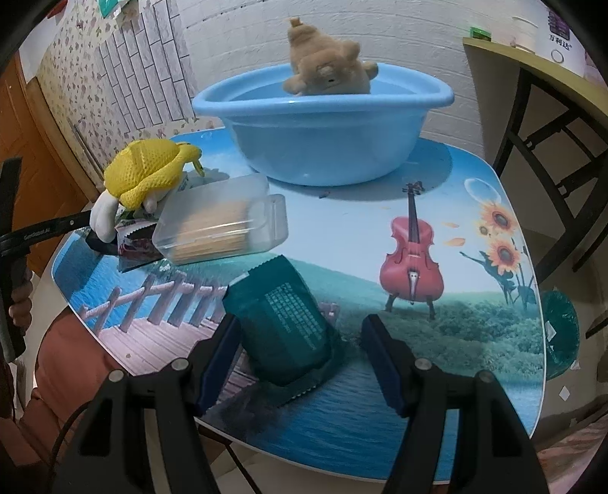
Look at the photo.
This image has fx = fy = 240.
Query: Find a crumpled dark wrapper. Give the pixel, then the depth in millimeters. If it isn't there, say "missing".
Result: (134, 245), 153 millimeters
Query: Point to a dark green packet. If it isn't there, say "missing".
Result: (283, 323)
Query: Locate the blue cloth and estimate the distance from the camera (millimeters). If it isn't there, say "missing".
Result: missing
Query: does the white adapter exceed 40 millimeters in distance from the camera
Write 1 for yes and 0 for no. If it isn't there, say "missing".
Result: missing
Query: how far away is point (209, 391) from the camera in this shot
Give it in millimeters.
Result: approx. 66 millimeters
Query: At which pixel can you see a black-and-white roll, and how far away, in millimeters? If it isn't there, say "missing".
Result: missing
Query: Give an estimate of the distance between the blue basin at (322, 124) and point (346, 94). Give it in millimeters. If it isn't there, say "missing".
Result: approx. 29 millimeters
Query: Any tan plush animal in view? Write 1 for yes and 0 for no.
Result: 1
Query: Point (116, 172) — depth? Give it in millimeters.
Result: approx. 149 millimeters
